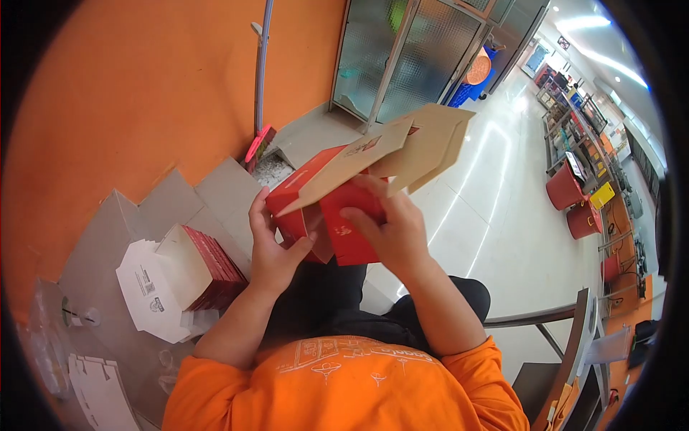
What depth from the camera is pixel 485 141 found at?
4.126m

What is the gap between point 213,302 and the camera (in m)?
0.441

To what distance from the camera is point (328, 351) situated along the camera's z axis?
23.0cm

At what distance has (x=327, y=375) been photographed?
0.625 feet

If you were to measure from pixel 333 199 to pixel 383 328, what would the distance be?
0.268m

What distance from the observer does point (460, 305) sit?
9.68 inches

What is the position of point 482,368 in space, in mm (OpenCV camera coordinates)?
(195, 192, 199)

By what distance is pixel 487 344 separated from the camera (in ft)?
0.791

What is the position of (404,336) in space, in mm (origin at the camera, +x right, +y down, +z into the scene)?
(125, 203, 354)

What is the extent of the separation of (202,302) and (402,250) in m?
0.429

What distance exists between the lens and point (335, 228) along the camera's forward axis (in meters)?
0.258

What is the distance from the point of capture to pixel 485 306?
1.373 ft

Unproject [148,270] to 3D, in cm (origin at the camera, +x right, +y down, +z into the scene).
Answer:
(-44.7, 10.8, 37.1)

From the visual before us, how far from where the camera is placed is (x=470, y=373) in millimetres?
201
